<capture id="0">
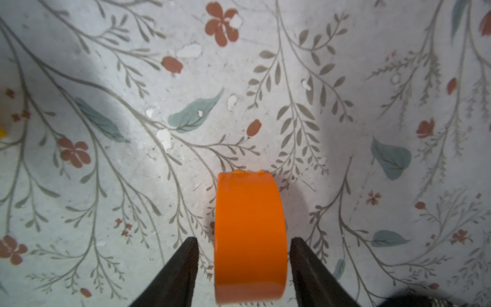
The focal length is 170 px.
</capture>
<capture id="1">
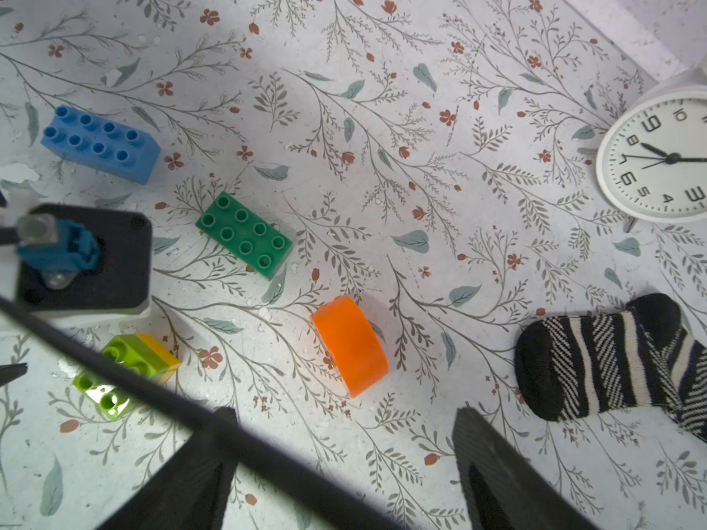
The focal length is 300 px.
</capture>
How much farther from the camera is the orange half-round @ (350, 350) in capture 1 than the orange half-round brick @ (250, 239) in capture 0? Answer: 12.0 cm
